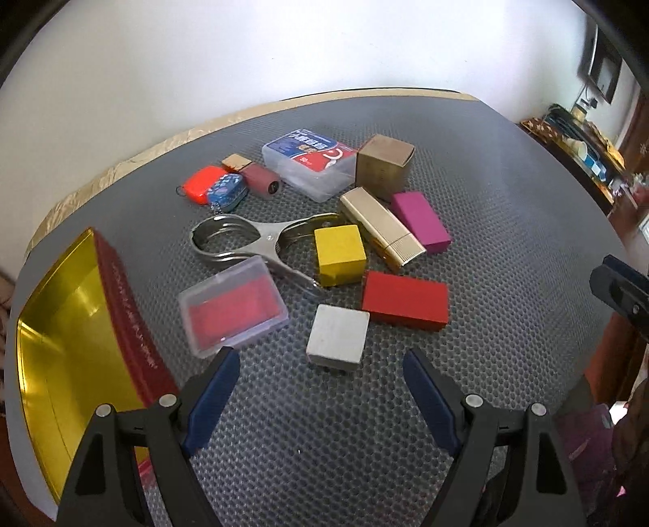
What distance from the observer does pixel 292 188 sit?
263 millimetres

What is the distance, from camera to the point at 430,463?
0.12 metres

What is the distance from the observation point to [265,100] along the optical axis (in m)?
0.38

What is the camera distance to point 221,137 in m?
0.35

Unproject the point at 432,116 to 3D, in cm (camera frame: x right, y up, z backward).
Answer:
(22.0, 32.0, -37.9)

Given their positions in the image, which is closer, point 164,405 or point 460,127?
point 164,405

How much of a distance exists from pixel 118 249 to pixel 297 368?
0.28 metres

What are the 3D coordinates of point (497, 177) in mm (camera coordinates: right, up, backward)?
(272, 155, -289)

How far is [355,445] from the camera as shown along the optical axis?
138mm

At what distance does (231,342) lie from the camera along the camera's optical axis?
0.18 metres

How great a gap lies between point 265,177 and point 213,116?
10.73 inches

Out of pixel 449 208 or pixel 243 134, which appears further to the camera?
pixel 243 134

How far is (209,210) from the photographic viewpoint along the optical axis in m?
0.26

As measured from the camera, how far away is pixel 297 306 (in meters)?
0.19

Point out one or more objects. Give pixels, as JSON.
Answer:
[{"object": "gold case", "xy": [381, 227]}, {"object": "brown box", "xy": [383, 166]}, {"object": "clear floss-pick box", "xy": [310, 162]}, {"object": "magenta block", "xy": [422, 221]}, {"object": "yellow cube", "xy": [339, 254]}, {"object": "grey cube", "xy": [338, 339]}]

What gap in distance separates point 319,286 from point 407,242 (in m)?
0.08

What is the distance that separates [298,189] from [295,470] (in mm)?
259

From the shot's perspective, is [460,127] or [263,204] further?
[460,127]
